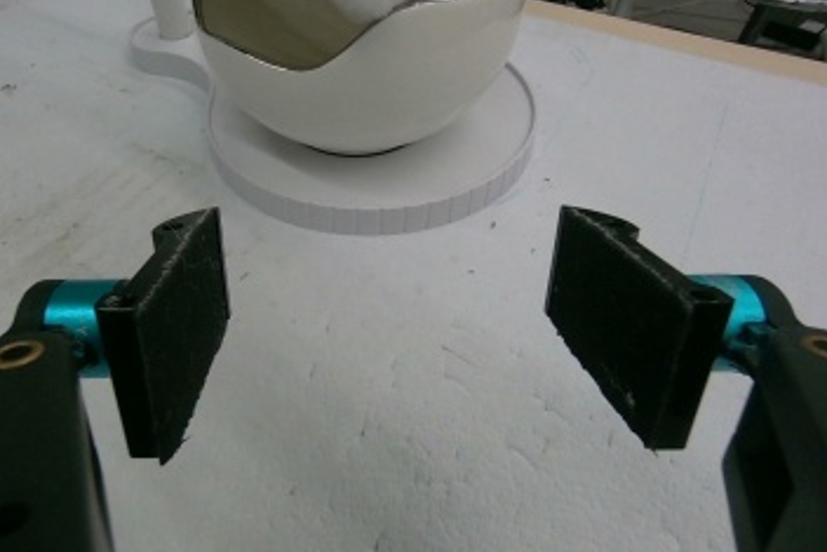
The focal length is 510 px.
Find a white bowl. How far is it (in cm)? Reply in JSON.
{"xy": [355, 88], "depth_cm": 17.7}
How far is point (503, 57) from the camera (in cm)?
19.9
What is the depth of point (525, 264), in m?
0.206
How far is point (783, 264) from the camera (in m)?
0.202
